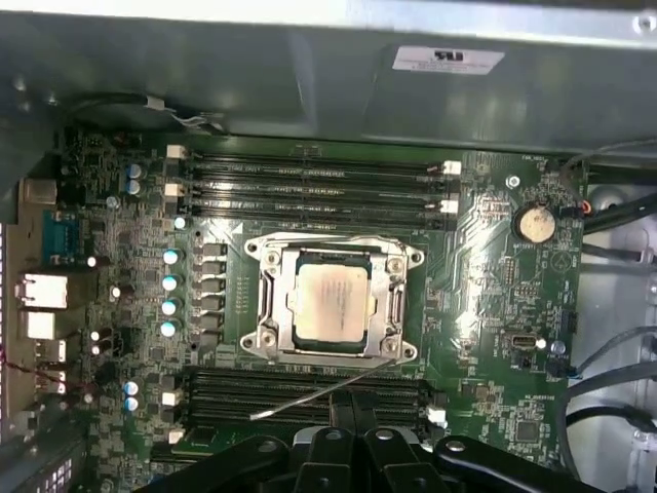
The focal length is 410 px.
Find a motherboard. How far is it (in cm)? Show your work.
Pixel: (249, 272)
Endpoints: (23, 307), (572, 334)
Span in pixels = √((572 - 23)² + (334 - 307)²) = 550 px
Actual span ≈ 30.6 cm
Distance from the camera = focal length × actual span / span in pixels = 410 × 30.6 / 550 = 22.8 cm
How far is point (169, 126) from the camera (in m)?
0.225
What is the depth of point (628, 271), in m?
0.252
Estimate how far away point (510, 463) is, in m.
0.100
